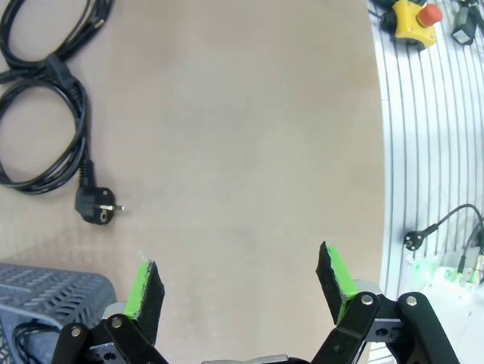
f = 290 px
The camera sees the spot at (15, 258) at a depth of 27.6 centimeters.
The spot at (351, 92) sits 30.1 centimeters from the camera.
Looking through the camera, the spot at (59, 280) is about 24.5 centimeters away.
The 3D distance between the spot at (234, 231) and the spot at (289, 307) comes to 11.1 centimeters.
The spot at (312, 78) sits 29.7 centimeters from the camera.
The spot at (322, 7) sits 29.5 centimeters from the camera.
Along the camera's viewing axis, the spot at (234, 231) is 29.6 centimeters out.
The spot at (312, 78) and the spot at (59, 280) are 34.4 centimeters apart.
